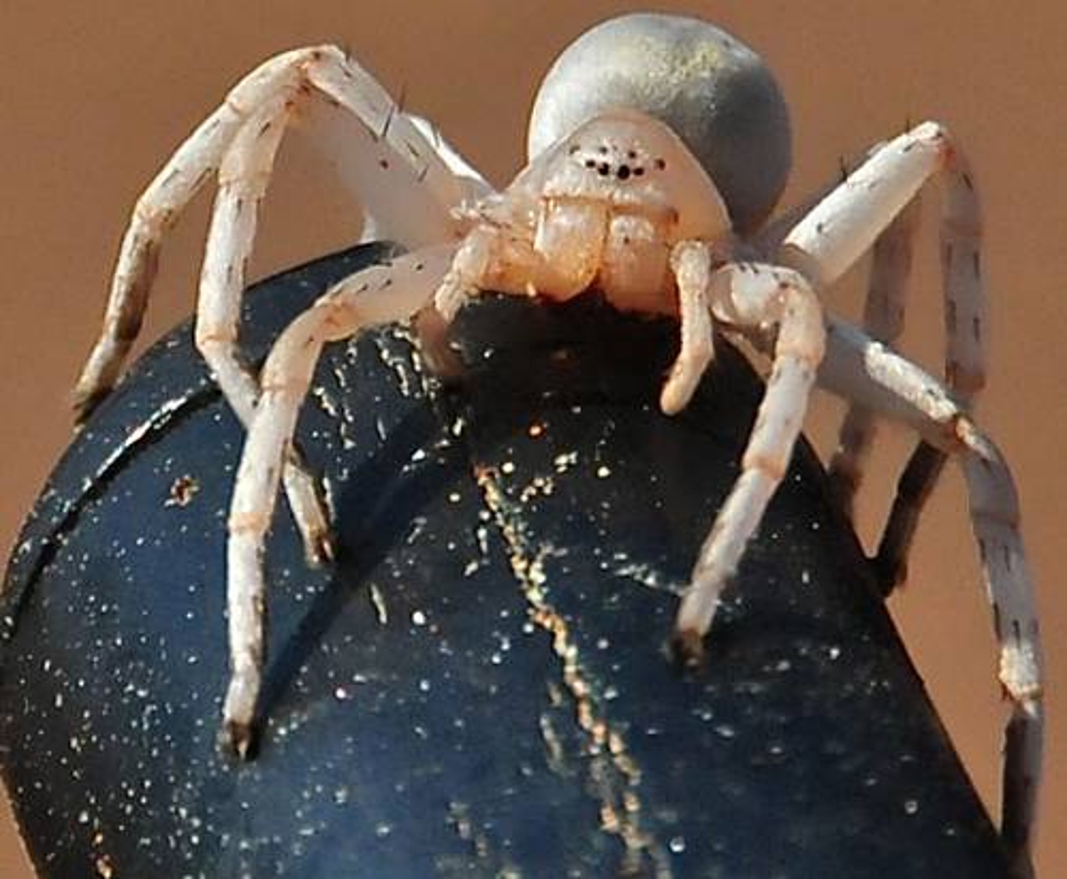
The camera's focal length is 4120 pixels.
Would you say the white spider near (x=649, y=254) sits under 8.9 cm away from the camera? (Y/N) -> Y
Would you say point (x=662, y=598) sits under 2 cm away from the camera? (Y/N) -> N
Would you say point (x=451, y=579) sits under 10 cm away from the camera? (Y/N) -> Y
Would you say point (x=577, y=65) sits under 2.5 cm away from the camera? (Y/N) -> N
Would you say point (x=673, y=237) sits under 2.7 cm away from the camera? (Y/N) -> N
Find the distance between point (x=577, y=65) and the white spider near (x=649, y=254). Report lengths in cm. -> It's about 0.3 cm.
